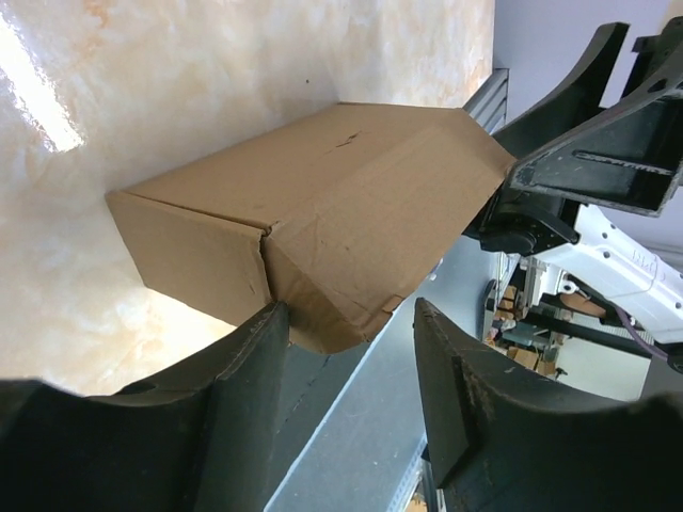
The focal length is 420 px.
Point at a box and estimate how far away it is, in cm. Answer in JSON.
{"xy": [328, 213], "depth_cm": 15.0}
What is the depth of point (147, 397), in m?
0.06
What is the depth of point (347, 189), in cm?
16.1
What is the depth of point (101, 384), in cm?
19.9
